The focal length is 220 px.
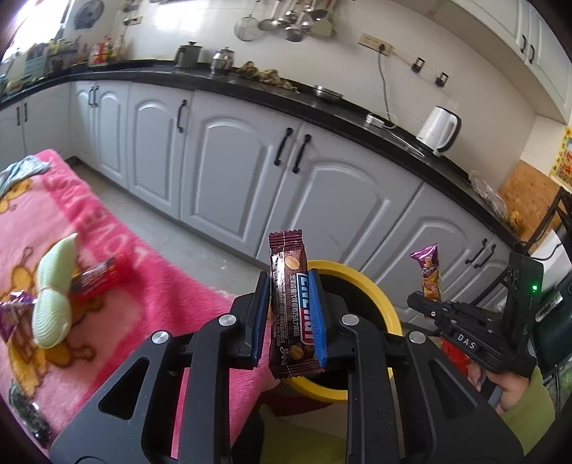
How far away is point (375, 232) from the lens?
69.4cm

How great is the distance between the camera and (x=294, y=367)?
0.271 feet

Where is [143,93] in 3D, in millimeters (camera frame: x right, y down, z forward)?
(-588, -553, 640)

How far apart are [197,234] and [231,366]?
3.420 ft

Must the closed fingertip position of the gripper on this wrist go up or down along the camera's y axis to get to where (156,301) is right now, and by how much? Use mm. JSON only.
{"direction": "down", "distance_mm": 50}

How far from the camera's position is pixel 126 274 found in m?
0.213

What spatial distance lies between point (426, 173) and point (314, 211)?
1.243 ft

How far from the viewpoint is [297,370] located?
82 mm

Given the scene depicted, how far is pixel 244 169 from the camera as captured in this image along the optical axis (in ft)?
2.343

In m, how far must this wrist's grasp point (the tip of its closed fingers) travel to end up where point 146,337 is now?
0.179

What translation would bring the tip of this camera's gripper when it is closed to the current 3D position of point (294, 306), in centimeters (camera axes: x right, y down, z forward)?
(0.4, 0.3, -3.1)

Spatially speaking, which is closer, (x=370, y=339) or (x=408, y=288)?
(x=370, y=339)

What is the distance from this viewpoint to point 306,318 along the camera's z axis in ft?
0.311

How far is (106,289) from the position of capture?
195mm

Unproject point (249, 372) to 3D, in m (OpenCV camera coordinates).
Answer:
(-0.039, 0.153, 0.192)

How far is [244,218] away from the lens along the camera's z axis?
0.831 meters

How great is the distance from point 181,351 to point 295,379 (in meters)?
0.243

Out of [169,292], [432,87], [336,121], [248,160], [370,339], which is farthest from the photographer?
[432,87]

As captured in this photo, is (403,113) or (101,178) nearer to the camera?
(403,113)

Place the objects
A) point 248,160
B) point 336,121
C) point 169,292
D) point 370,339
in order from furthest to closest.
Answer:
point 248,160, point 336,121, point 169,292, point 370,339

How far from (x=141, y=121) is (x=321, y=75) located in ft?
2.913

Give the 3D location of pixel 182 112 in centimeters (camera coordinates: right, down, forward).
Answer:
(-37.4, -41.3, 65.0)

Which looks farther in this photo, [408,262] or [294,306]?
[408,262]

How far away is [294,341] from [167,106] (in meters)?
0.883

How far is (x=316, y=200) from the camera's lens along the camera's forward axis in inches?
27.55

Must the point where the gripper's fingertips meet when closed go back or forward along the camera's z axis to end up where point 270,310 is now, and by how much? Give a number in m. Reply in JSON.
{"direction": "back", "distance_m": 0.026}

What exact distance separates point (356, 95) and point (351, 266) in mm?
828
